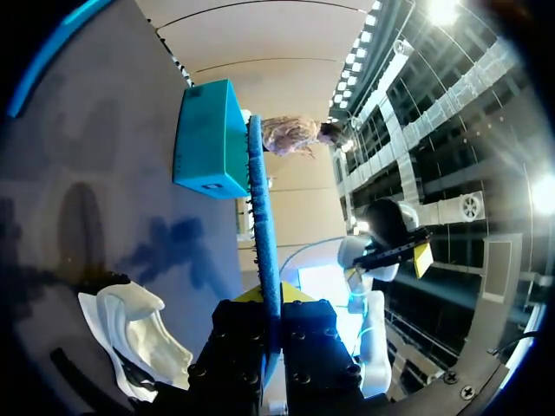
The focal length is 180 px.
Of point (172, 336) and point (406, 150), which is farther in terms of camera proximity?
point (406, 150)

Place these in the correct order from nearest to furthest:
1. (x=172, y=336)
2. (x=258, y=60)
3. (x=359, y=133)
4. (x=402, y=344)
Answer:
(x=172, y=336) → (x=258, y=60) → (x=402, y=344) → (x=359, y=133)

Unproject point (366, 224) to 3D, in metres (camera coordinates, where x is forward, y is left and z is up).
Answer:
(0.283, -0.152, -0.021)

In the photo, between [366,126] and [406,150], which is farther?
[366,126]

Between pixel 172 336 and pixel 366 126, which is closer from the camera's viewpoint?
pixel 172 336

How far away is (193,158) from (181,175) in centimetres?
5.1

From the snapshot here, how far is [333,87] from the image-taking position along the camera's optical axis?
6.038 ft

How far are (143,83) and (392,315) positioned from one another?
277.57 inches

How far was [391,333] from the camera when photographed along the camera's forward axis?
13.922 ft

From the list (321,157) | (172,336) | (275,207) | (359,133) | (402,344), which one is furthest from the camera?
(359,133)

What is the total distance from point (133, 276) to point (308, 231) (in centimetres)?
222.7

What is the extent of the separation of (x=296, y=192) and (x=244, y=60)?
1.834m

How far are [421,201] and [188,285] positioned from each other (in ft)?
16.690

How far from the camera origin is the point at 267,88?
1.898 metres

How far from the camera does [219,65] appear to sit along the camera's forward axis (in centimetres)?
141.9

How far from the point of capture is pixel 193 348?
0.358 meters

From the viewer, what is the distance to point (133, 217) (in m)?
0.249

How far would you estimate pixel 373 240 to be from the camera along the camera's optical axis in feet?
0.916

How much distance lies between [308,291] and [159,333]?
1.772 metres

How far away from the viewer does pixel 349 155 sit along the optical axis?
6501 mm

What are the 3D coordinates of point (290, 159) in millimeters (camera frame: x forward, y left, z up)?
(2659, -210, 796)

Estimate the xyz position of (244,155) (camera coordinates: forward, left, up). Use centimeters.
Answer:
(76.3, 13.5, 24.6)

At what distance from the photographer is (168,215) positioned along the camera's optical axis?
1.221 feet
